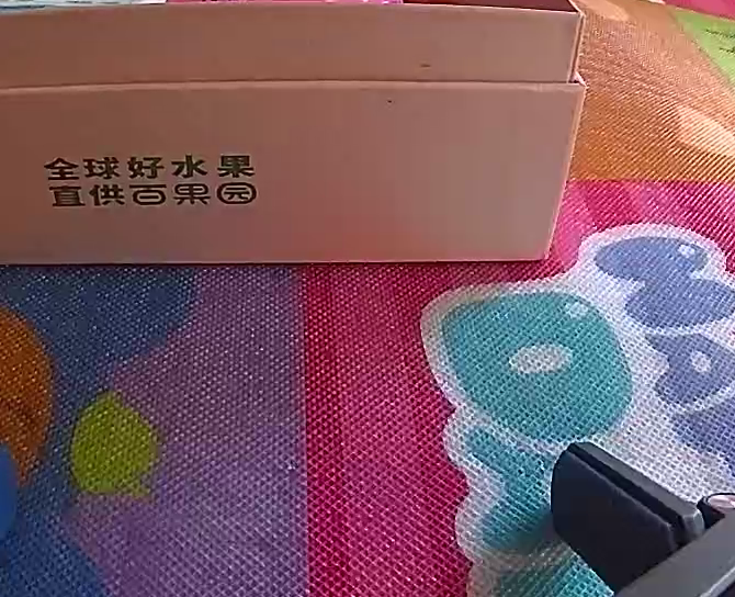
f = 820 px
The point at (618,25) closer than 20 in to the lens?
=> Yes.
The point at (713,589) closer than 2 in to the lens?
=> No.
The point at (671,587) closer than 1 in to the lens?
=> No.
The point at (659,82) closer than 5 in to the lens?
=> No.
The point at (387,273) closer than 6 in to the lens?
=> No.
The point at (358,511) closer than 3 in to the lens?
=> No.
